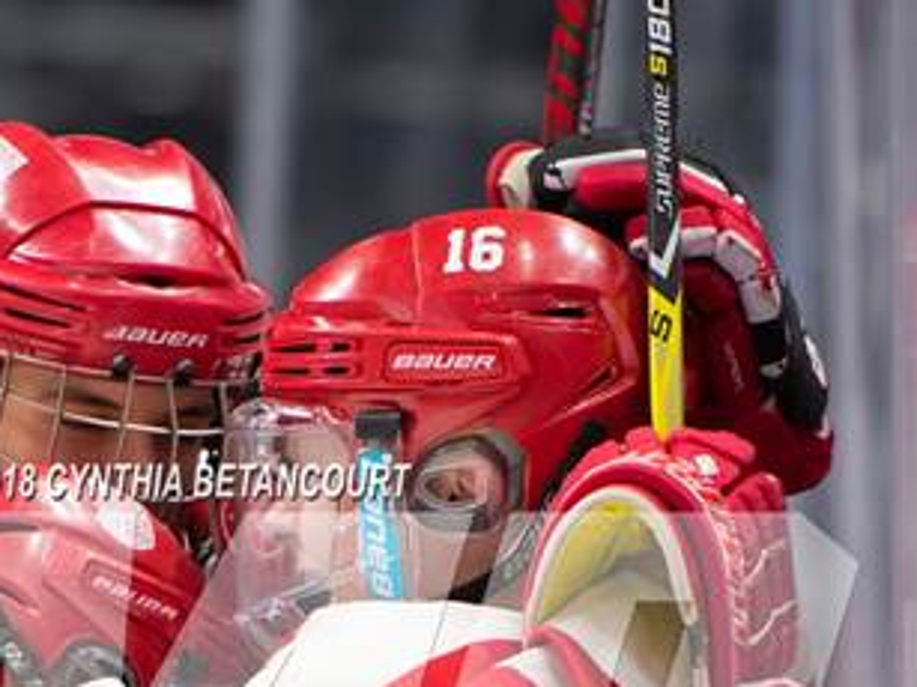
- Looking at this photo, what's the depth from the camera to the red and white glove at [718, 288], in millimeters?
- 2692 mm
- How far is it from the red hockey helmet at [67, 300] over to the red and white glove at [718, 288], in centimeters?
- 46.0 cm
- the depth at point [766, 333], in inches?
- 106.7 in
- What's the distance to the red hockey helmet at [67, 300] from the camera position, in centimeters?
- 287.5 cm
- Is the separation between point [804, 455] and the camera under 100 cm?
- no
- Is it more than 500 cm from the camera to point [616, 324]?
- no
